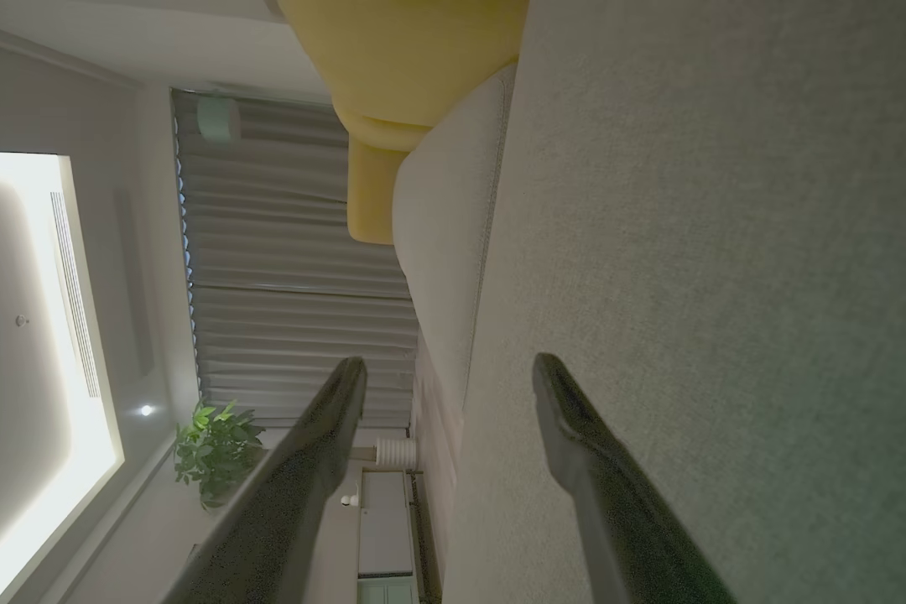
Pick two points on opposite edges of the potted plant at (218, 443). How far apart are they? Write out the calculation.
Physical size ~ 66.1 cm
Endpoints: (191, 483), (242, 411)
Size in pixels = sqrt((242 - 191)**2 + (483 - 411)**2) = 88 px
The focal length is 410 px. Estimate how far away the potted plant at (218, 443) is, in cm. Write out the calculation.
Depth = focal length * physical size / size in pixels = 410 * 66.1 / 88 = 308.0 cm
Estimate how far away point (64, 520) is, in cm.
255.2
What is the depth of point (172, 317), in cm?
356.9
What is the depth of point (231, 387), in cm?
395.4
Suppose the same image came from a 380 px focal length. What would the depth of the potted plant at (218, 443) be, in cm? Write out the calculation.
Depth = focal length * physical size / size in pixels = 380 * 66.1 / 88 = 285.4 cm
